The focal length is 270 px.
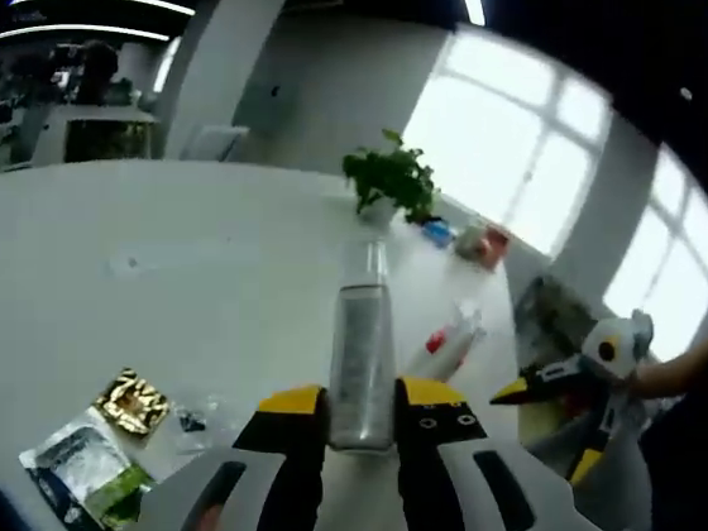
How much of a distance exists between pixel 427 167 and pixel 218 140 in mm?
902

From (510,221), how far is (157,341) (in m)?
2.50

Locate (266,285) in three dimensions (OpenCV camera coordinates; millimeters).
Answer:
(-139, 31, 410)

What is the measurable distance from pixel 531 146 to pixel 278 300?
2475mm

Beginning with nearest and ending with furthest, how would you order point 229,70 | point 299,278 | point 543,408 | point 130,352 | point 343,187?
1. point 130,352
2. point 299,278
3. point 343,187
4. point 543,408
5. point 229,70

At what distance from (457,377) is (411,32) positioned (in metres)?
3.04

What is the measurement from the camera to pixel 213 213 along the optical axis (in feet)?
1.77

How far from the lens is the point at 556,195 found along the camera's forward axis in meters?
1.82

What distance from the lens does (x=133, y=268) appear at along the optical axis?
291 millimetres

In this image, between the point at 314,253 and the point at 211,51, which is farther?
the point at 211,51

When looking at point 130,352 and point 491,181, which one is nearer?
point 130,352

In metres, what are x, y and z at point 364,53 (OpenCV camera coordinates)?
(0.133, -2.234, 2.198)

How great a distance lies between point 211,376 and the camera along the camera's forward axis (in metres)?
0.23

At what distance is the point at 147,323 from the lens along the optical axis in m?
0.24

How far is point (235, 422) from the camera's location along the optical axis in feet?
0.67

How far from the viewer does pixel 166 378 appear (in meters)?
0.20

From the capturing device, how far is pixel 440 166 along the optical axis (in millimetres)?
2242

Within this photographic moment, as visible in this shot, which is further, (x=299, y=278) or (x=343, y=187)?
(x=343, y=187)

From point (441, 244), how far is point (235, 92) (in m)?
2.63

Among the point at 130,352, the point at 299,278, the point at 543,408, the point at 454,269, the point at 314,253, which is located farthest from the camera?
the point at 543,408

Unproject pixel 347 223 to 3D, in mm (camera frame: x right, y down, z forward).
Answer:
(-22, -137, 863)

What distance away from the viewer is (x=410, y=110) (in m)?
2.20

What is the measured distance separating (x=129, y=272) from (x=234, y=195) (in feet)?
1.49
